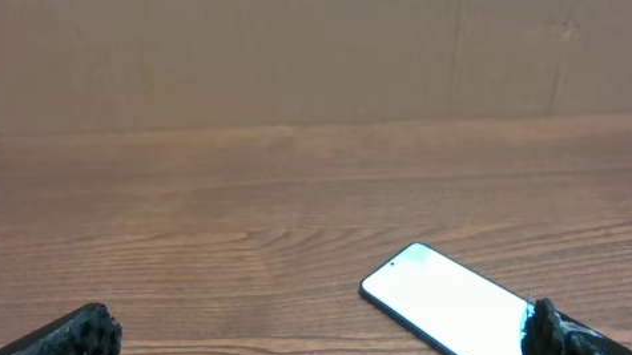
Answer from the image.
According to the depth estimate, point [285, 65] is 0.591 m from the camera.
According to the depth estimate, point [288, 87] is 0.605 m from the camera.
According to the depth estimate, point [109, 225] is 0.436 m from the camera.
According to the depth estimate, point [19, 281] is 0.372 m from the camera.
